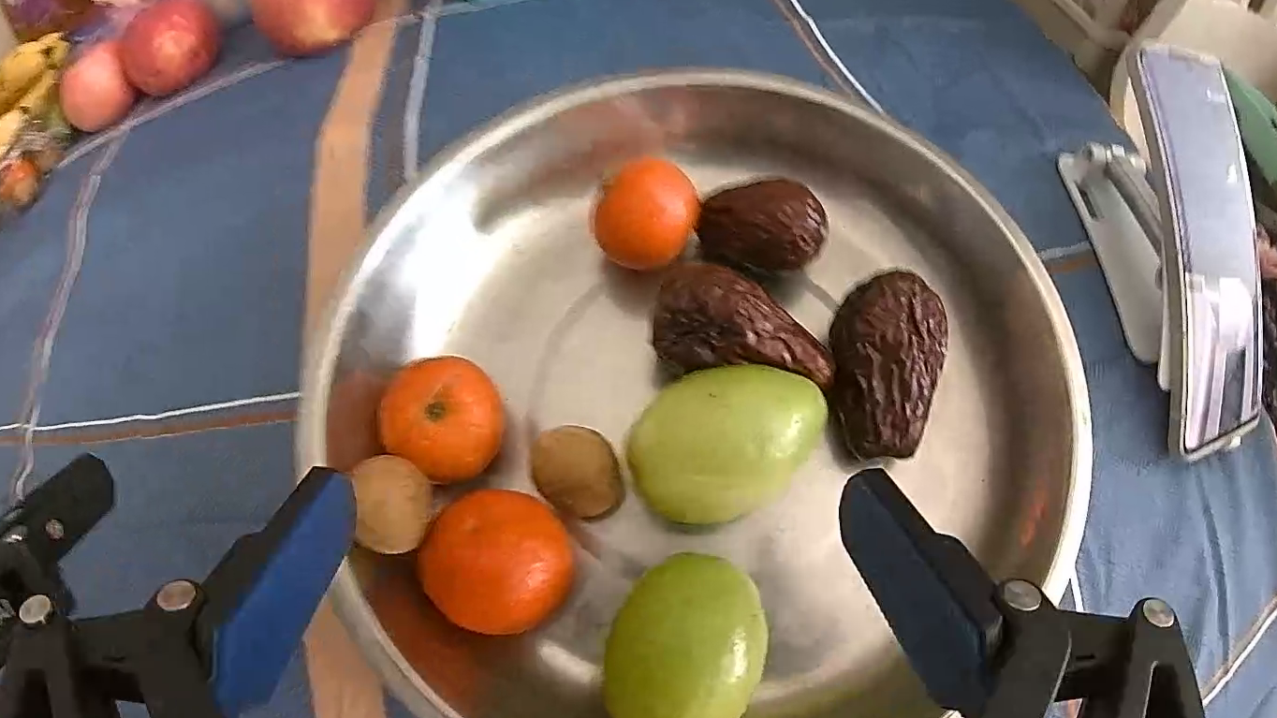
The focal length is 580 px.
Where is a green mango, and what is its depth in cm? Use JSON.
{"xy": [718, 444], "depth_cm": 13.2}
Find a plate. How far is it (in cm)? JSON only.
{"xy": [484, 262], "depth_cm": 19.7}
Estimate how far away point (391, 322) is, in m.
0.17
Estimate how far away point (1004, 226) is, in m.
0.15
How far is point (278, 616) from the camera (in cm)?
6.9
